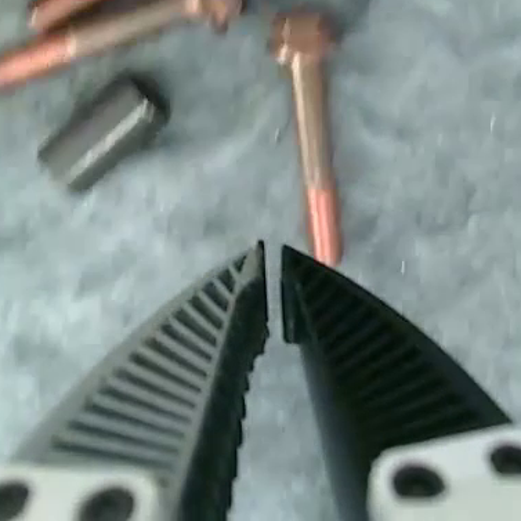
Measured across, the dark sleeve comes to 2 cm.
Judging from the image, the dark sleeve is about 4 cm long.
The distance between the lens and the dark sleeve is 17 cm.
The range from the camera to the copper bolt is 17 cm.
